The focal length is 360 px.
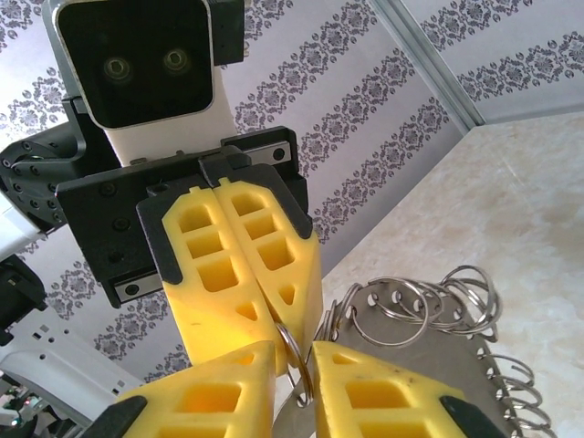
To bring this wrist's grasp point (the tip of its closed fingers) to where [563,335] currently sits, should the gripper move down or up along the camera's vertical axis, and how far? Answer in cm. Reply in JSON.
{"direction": "down", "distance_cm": 6.6}

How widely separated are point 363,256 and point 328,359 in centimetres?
63.4

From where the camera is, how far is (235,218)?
4.75 inches

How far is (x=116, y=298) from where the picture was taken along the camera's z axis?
6.32 inches

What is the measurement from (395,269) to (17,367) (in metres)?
0.509

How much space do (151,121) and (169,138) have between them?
1.1cm

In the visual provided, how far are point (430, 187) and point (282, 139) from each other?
61.0cm

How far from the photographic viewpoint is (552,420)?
27.8cm

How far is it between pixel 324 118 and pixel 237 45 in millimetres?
654

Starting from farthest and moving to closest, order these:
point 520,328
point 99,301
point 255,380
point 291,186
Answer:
point 99,301, point 520,328, point 291,186, point 255,380

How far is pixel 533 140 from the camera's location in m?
0.576

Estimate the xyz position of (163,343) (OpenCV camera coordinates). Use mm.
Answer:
(-273, 257, 759)

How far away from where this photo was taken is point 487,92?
0.724m

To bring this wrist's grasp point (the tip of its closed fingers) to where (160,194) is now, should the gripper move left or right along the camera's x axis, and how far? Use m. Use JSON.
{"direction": "left", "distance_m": 0.047}

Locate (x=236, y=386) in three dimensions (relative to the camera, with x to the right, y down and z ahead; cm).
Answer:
(-1.1, 3.2, 7.0)

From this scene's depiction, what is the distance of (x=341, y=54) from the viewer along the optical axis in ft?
2.438

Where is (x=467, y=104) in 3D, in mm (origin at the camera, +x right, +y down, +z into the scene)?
(387, -261, 785)

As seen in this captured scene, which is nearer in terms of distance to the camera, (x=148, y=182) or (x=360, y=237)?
(x=148, y=182)

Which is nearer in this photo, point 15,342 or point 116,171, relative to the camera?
point 116,171

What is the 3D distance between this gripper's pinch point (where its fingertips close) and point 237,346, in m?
0.017

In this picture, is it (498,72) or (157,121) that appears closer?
(157,121)

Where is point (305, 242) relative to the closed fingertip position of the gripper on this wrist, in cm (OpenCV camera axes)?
(0.4, -2.9, 2.2)

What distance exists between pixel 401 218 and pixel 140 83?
2.117ft

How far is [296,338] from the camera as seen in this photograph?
9.7 cm

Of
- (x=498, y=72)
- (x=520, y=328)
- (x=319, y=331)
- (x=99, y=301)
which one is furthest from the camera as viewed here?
(x=99, y=301)

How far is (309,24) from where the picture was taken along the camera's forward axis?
2.362 ft

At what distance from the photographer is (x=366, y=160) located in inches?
31.12
